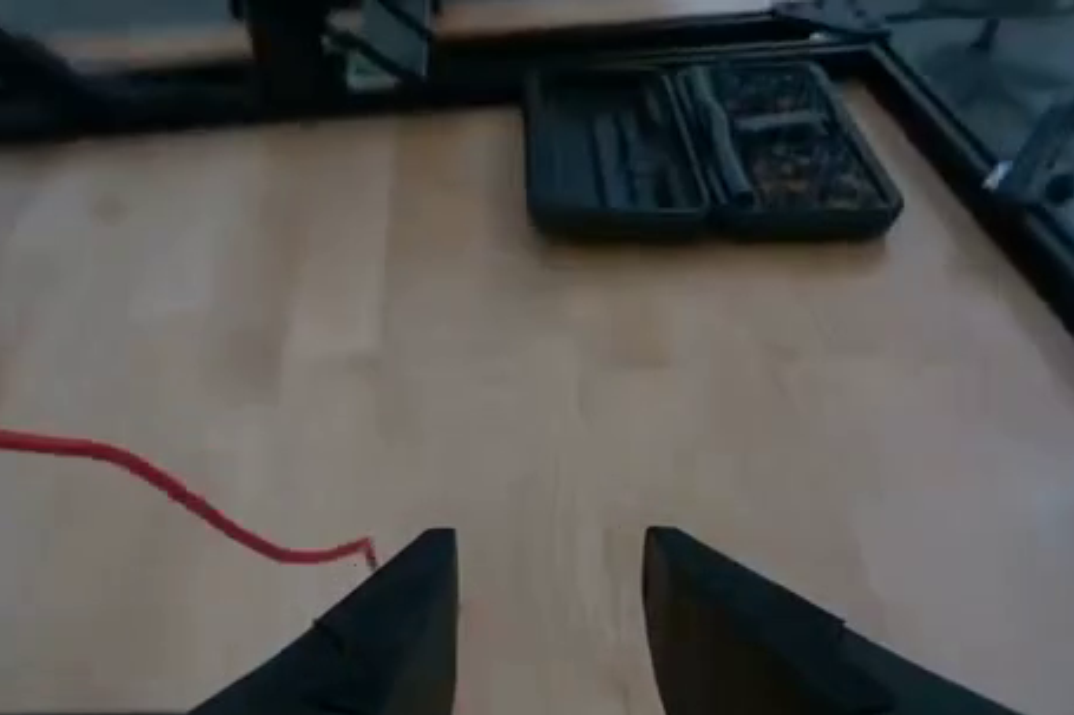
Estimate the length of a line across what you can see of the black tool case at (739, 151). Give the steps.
Real span: about 17.7 cm
Edge pixels: (527, 151), (869, 151)
Apparent span = 869 - 527 = 342 px
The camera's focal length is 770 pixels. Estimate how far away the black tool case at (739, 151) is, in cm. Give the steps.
Depth = focal length * real span / apparent span = 770 * 17.7 / 342 = 39.9 cm
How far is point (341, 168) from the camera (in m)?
0.45
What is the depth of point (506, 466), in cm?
29.7
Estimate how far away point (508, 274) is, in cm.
37.5
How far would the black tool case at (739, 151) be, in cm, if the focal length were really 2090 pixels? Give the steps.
Depth = focal length * real span / apparent span = 2090 * 17.7 / 342 = 108.2 cm
